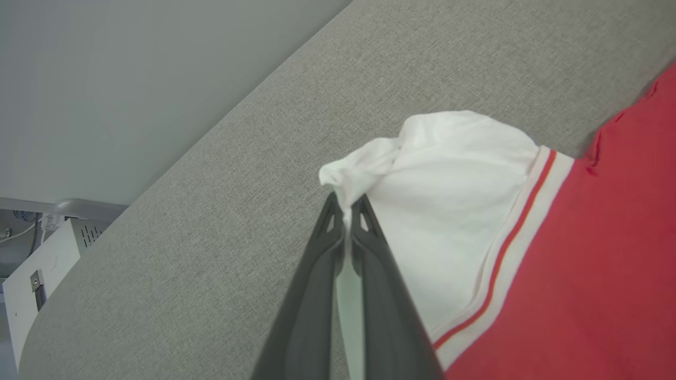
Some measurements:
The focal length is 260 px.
Would the spot at pixel (105, 70) be more than 100 millimeters from the camera in this shot? (yes/no)
=> Yes.
Taking depth into account, what's the distance between the spot at pixel (406, 67) and the spot at pixel (581, 208)?
=> 148 millimeters.
Where along the depth axis is the spot at pixel (406, 67), counting from the camera?
=> 202 millimeters.
what depth is the spot at pixel (121, 258) at
=> 232 millimeters.
Between the spot at pixel (243, 190) and the spot at pixel (131, 27), which is further from where the shot was taken?
=> The spot at pixel (131, 27).
How far off is the spot at pixel (581, 208) from whoever took this picture?
=> 142 millimeters.
